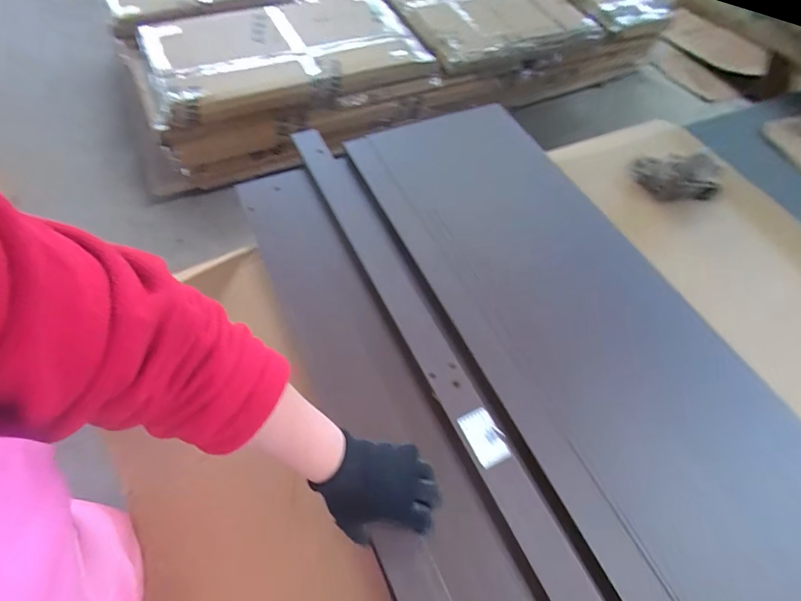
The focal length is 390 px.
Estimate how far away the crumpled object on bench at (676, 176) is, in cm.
79.0
